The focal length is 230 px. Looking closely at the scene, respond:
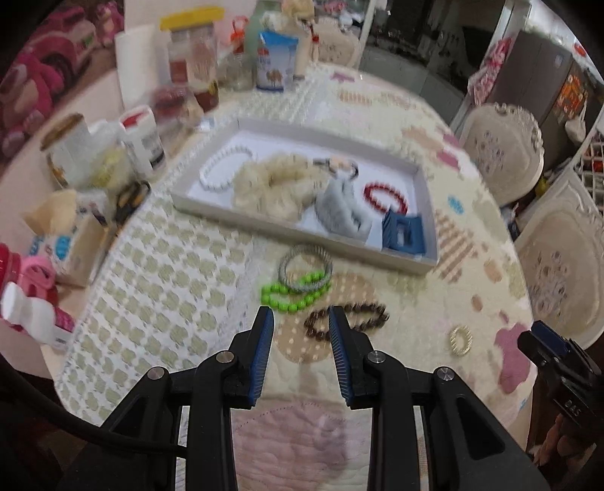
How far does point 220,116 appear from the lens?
40.9cm

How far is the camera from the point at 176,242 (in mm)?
246

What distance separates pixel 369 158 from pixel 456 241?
0.668 ft

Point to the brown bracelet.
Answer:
[362,308]

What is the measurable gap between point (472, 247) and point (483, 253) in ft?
0.103

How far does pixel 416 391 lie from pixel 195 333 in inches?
7.93

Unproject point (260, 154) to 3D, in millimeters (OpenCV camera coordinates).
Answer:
(-66, -159, 343)

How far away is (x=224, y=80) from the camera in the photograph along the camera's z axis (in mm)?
467

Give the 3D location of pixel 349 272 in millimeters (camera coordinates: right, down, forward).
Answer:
(53, 21, 258)

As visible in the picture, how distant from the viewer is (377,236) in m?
0.290

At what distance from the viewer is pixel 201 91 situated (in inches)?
14.40

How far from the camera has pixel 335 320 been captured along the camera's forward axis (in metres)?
0.108

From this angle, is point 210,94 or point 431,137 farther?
point 431,137

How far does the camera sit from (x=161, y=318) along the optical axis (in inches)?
7.87

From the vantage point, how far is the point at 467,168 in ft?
1.501

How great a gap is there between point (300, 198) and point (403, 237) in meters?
0.137

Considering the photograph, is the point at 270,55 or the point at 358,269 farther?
the point at 270,55
